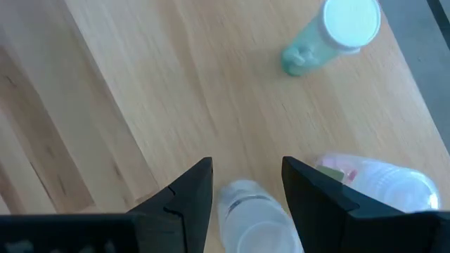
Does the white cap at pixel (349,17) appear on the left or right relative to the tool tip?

right

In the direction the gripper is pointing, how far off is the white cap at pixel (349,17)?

about 0.8 cm

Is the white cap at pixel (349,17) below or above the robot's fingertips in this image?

above

